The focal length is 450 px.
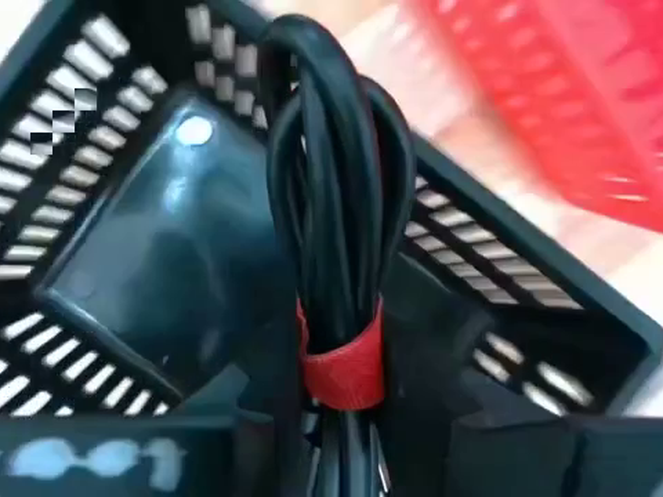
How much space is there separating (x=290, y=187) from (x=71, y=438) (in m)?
0.072

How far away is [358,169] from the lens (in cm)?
8.8

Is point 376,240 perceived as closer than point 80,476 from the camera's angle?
No

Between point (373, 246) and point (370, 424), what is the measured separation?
0.036 metres

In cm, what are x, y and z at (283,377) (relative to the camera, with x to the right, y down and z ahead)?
(-0.8, 2.0, 7.0)

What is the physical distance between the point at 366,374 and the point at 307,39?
6.6 cm

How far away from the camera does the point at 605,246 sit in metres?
0.159

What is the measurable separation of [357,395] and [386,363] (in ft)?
0.034

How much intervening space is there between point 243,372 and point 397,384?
1.01 inches

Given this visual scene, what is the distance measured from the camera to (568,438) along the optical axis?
0.037 meters

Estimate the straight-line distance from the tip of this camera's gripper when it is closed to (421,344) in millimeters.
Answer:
28

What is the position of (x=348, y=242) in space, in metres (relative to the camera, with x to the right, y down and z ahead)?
(0.003, -0.001, 0.092)

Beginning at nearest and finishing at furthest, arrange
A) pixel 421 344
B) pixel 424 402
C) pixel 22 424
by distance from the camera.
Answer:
pixel 22 424 < pixel 424 402 < pixel 421 344

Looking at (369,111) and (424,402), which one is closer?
(424,402)

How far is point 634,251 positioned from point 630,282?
0.010 meters

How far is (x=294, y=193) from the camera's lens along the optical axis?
0.100m

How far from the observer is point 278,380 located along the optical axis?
0.068 m

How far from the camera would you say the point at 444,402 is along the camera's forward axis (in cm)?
6.3

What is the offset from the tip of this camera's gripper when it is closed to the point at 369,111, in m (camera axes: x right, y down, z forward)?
(0.005, -0.047, -0.022)

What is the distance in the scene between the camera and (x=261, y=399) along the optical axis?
0.062m

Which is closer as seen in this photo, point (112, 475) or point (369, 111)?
point (112, 475)

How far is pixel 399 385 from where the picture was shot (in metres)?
0.075

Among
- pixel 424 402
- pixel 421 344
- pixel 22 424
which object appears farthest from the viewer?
pixel 421 344

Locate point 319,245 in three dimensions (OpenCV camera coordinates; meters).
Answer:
(-0.003, -0.001, 0.090)

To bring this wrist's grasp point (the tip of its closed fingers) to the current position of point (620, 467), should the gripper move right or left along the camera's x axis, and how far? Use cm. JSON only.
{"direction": "right", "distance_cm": 2.2}

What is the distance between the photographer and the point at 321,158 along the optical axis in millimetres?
88
